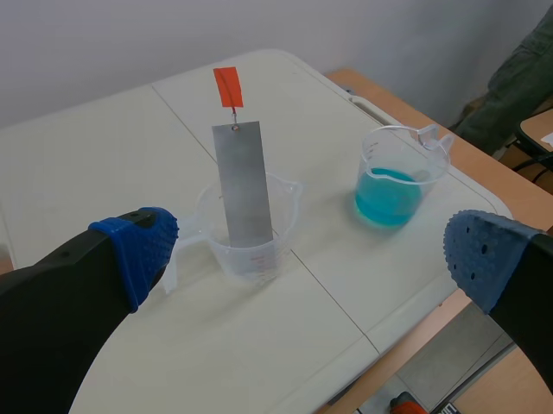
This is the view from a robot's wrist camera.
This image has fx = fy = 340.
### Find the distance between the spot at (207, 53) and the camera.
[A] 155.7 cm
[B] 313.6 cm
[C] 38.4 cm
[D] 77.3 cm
D

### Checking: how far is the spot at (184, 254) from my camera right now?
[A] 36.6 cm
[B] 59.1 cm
A

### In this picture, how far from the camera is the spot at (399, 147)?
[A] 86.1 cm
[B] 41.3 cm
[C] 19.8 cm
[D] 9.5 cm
B

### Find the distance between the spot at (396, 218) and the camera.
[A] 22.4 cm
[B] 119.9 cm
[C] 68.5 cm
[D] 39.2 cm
D

